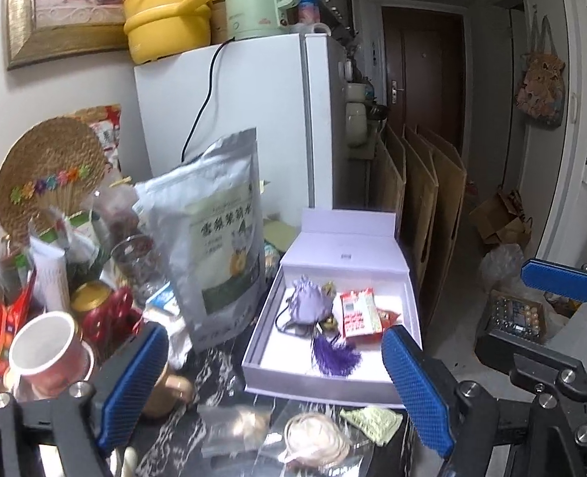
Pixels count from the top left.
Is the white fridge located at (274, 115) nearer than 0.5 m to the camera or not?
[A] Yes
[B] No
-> B
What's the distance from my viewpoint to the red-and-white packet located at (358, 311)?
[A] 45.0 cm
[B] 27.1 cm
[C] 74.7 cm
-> A
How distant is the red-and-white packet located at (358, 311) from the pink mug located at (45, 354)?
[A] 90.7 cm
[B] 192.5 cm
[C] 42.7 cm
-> C
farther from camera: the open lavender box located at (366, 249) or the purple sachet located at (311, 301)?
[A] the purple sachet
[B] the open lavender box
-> B
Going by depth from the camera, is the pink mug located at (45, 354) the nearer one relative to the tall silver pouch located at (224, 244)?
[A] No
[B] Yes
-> B
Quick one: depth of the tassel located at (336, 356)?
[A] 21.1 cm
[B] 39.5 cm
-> B
